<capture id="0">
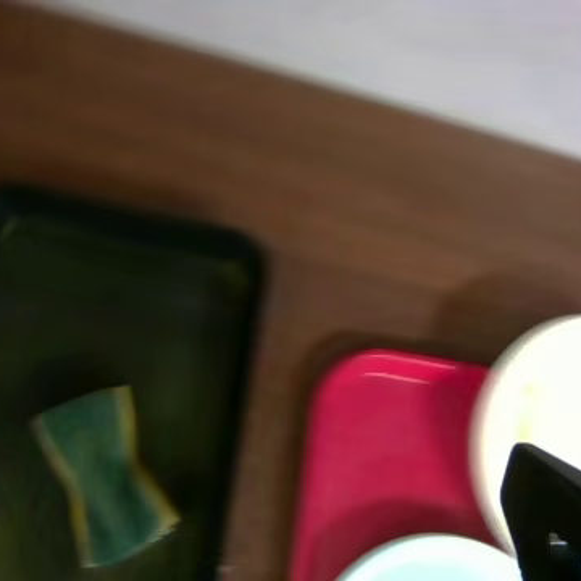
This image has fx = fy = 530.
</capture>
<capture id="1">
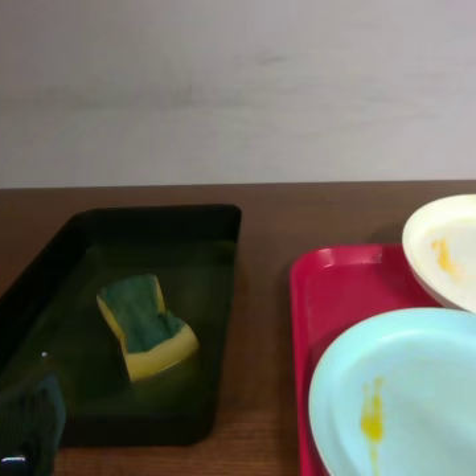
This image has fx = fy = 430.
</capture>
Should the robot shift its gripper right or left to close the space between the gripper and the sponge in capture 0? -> left
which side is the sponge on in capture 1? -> left
